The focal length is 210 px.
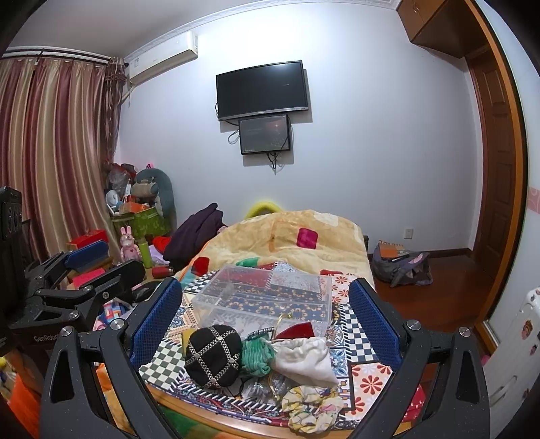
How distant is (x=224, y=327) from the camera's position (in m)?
0.308

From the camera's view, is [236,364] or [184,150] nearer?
[236,364]

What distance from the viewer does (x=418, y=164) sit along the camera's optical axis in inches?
51.96

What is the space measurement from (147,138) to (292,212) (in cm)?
176.0

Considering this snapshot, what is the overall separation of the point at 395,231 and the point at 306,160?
0.981 metres

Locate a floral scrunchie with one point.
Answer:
(312, 407)

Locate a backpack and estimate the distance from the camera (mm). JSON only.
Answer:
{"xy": [402, 267], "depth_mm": 1195}

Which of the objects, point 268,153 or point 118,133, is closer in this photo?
point 268,153

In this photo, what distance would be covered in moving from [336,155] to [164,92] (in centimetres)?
173.0

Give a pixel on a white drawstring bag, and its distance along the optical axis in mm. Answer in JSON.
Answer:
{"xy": [304, 360], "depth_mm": 239}

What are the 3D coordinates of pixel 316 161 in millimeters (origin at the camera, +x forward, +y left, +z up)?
(1531, -403, 486)

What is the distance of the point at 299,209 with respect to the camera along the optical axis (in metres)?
1.686

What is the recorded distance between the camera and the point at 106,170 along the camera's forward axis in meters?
1.707

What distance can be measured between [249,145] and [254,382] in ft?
5.057

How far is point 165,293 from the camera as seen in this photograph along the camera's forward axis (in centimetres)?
9.4

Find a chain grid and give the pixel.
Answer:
(213, 355)

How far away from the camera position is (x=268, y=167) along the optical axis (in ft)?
5.349

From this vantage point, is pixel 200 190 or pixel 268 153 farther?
pixel 200 190

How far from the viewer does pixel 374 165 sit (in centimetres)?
142.8

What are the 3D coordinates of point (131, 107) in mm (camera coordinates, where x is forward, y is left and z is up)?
(1702, 1462, 1286)

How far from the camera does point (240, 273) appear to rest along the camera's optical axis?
1.628ft

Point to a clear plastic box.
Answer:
(267, 297)
